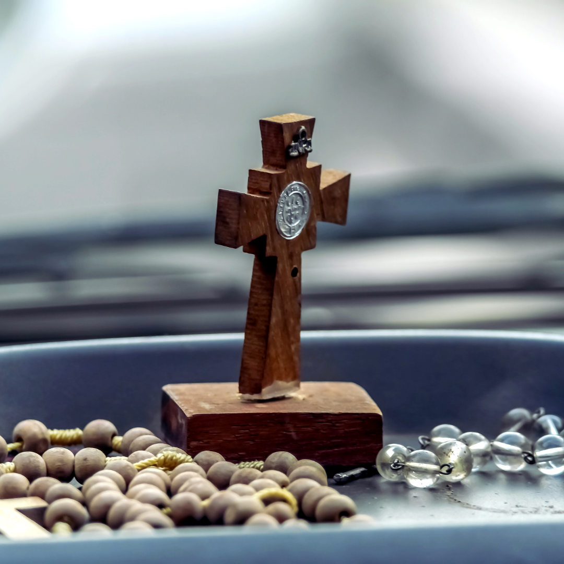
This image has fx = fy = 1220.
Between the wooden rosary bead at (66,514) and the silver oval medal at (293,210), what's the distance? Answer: 102 mm
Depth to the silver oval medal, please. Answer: 322 mm
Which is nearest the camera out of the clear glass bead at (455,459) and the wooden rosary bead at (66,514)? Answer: The wooden rosary bead
